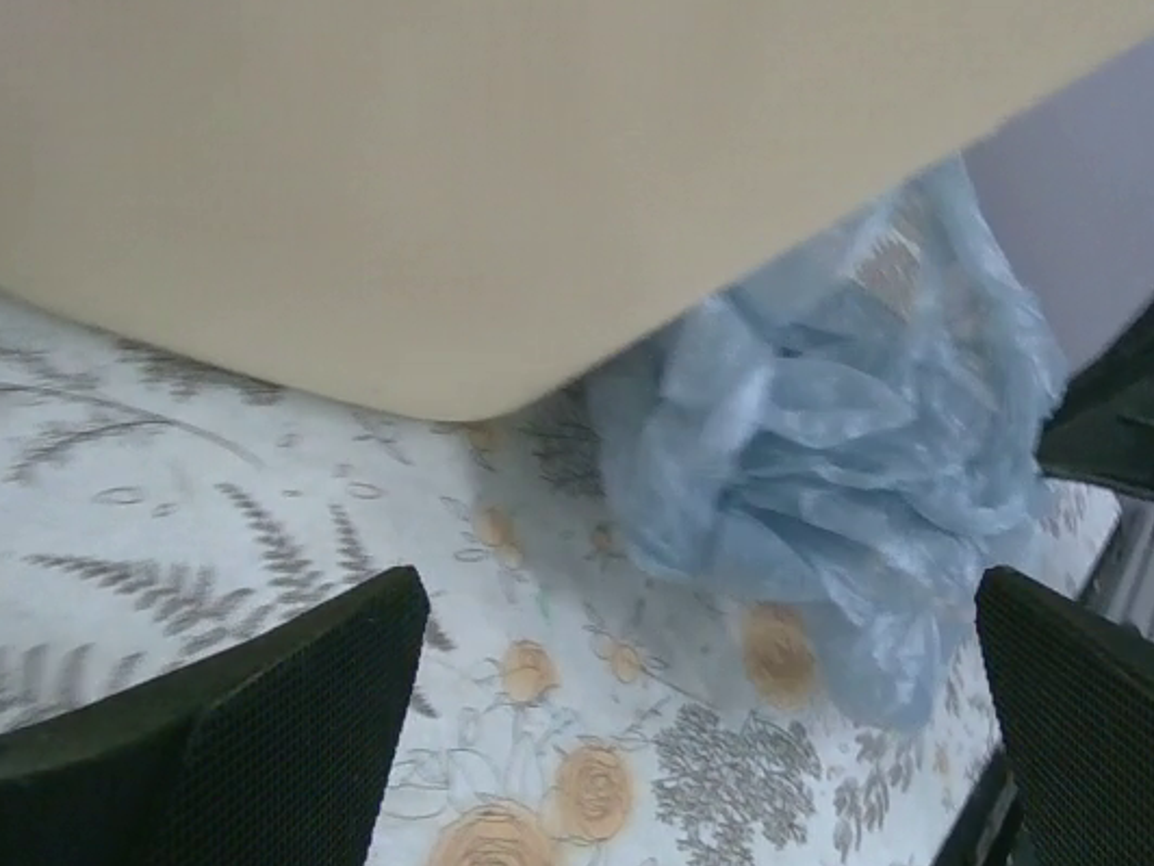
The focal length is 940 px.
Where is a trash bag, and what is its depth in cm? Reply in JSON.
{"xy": [816, 422], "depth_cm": 25.0}
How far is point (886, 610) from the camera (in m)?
0.271
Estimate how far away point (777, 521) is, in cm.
26.0
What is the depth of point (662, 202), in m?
0.190
